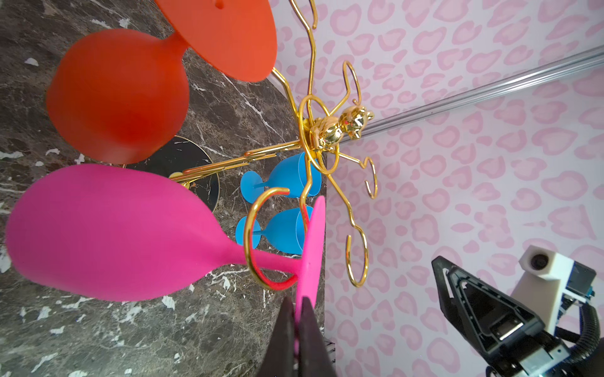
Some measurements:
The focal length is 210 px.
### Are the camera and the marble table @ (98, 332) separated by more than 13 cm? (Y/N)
Y

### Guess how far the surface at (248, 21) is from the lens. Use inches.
4.3 in

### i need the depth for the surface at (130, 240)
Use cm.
10.6 cm

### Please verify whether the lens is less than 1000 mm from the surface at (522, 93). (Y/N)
Y

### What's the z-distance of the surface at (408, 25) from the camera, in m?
0.510 m

